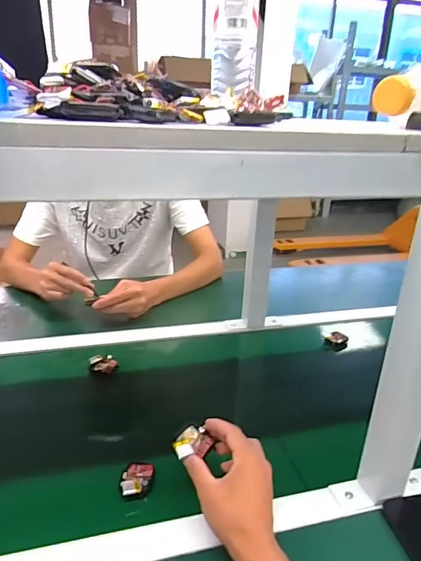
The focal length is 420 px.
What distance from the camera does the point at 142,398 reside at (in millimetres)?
1093

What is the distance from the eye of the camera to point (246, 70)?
0.560 metres

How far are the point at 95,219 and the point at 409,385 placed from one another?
0.857m

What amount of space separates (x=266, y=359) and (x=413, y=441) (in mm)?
460

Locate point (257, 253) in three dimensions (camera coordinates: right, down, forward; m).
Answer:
(0.089, -0.052, 0.813)

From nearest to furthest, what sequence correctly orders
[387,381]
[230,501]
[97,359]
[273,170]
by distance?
[273,170]
[230,501]
[387,381]
[97,359]

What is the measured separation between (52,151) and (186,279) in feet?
2.348

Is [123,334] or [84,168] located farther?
[123,334]

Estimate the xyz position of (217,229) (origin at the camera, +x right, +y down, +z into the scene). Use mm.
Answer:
(29, -213, 1770)

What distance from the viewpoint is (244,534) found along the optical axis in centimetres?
39.4

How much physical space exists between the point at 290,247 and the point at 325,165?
100.12 inches

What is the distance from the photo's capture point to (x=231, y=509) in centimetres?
40.9

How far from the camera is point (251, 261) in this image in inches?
32.29

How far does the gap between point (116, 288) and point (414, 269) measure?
0.600 meters

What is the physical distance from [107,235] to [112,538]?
772 mm

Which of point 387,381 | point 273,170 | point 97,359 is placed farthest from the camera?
point 97,359

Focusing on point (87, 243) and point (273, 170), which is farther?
point (87, 243)

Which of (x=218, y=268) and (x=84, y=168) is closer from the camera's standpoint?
(x=84, y=168)

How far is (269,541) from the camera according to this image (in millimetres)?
399

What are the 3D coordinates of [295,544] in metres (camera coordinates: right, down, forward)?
(0.106, 0.331, 0.533)

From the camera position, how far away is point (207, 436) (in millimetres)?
502

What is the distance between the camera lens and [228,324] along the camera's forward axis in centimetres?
87.4

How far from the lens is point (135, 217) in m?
1.100
